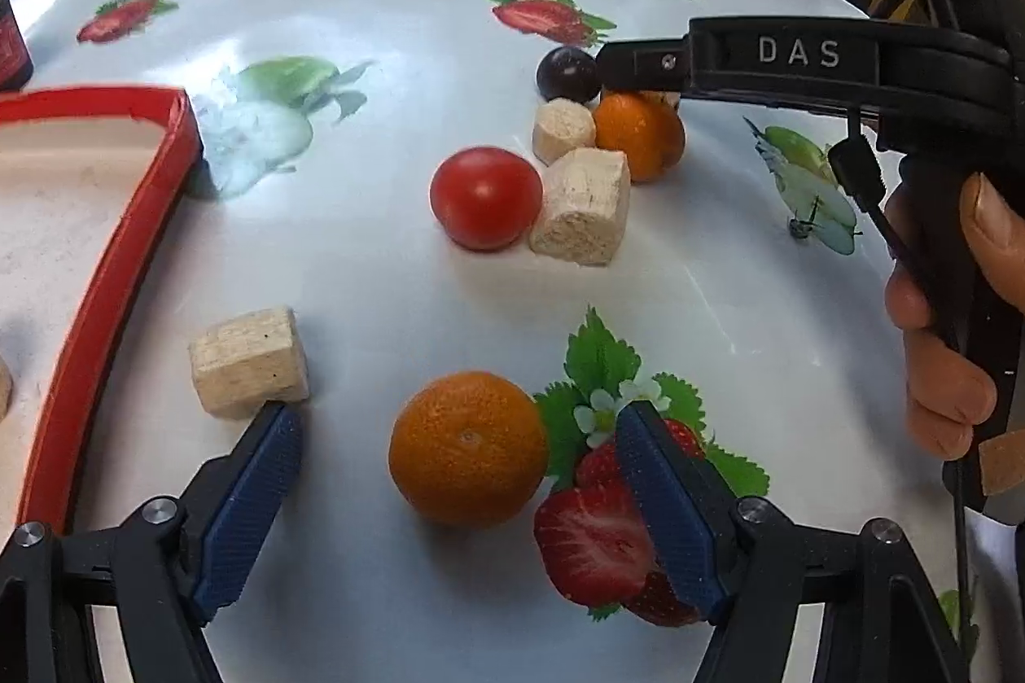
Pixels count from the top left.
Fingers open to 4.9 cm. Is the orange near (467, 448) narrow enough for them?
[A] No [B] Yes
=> B
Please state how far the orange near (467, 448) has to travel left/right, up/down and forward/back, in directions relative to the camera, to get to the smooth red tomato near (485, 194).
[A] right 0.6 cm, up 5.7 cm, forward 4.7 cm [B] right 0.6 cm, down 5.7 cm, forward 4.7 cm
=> A
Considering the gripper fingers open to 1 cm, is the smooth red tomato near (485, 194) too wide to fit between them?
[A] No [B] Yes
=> B
